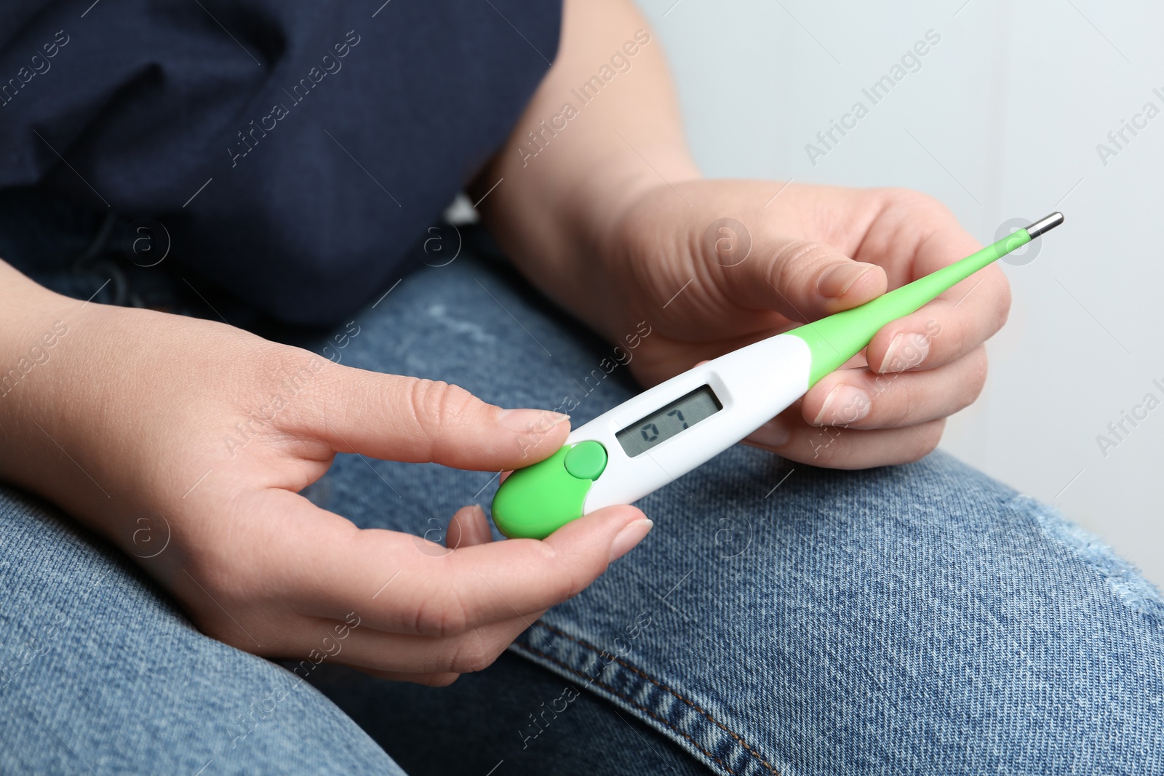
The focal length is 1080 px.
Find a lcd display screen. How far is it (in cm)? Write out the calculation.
Position in the image: (669, 421)
Endpoints: (622, 446), (715, 396)
Apparent span = √((715 − 622)² + (446 − 396)²) = 106 px
True span ≈ 2.1 cm
Distance from the camera = focal length × true span / apparent span = 1080 × 2.1 / 106 = 21.4 cm
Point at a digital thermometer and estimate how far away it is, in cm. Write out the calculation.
Position in the image: (707, 409)
Endpoints: (497, 525), (1061, 213)
Apparent span = √((1061 − 497)² + (525 − 213)²) = 645 px
True span ≈ 12.6 cm
Distance from the camera = focal length × true span / apparent span = 1080 × 12.6 / 645 = 21.1 cm
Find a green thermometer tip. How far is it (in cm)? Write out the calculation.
Position in the image: (900, 302)
Endpoints: (812, 351), (1061, 214)
Apparent span = √((1061 − 812)² + (351 − 214)²) = 284 px
True span ≈ 5.7 cm
Distance from the camera = focal length × true span / apparent span = 1080 × 5.7 / 284 = 21.7 cm
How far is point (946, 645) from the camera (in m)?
0.205
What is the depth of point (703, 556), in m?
0.229
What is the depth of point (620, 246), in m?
0.262
